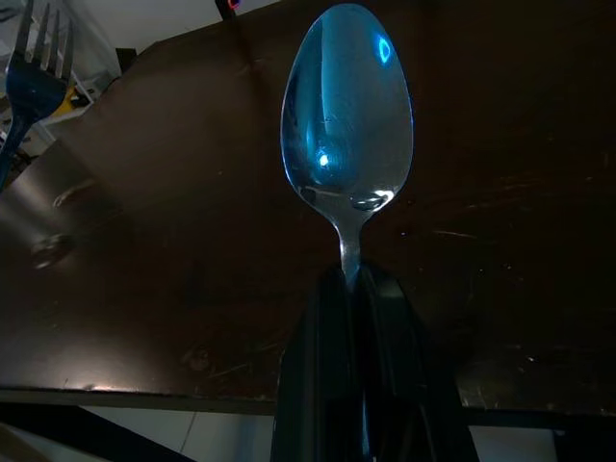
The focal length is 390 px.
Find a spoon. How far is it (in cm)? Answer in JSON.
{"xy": [347, 117], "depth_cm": 11.9}
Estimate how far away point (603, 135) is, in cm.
20.7
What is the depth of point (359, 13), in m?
0.122
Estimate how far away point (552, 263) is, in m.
0.166
